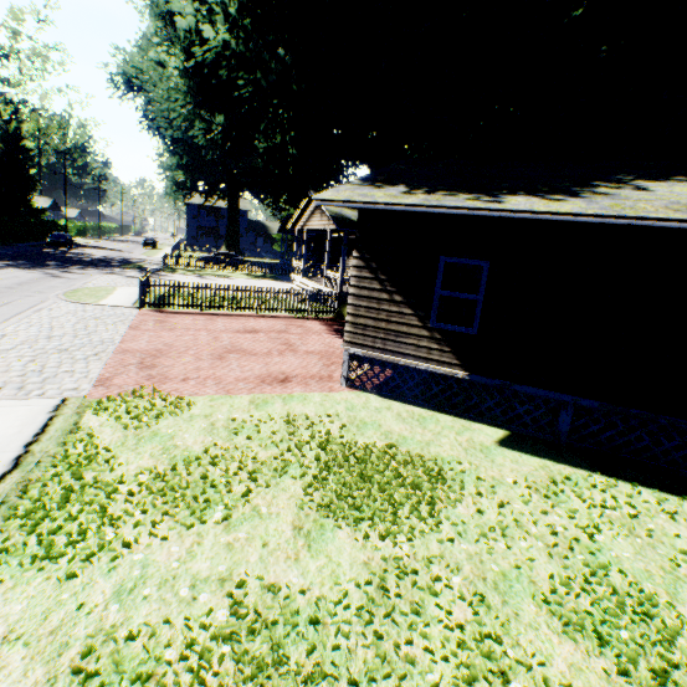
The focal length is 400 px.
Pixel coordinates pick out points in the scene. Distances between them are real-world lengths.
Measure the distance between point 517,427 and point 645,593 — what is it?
13.9ft

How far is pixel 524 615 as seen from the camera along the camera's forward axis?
433 cm

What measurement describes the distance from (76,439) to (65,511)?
1.92 meters

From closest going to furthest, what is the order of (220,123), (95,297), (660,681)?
(660,681) < (220,123) < (95,297)

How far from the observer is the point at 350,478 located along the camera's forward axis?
20.5ft

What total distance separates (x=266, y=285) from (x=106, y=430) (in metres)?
24.5

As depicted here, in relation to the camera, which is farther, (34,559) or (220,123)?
(220,123)

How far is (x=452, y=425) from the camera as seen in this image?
8.82 m

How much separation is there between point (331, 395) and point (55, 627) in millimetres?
6640

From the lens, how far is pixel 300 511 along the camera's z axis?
5.47 metres

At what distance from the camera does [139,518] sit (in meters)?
4.82

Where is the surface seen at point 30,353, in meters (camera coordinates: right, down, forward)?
(-7.90, 0.24, 9.83)

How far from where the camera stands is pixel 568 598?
15.2 ft

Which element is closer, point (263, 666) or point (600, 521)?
point (263, 666)

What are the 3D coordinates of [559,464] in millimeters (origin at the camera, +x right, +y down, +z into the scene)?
(4043, 2242, 7680)

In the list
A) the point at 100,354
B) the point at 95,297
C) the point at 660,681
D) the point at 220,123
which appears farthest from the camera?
the point at 95,297

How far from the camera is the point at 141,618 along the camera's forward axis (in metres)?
3.73

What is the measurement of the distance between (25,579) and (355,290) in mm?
7648

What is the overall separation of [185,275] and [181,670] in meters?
31.0

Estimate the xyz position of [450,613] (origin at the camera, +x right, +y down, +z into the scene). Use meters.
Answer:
(1.08, 2.74, 4.21)

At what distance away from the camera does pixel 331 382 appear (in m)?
10.6

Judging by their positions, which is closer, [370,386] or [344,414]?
[344,414]

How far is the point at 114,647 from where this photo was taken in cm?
345
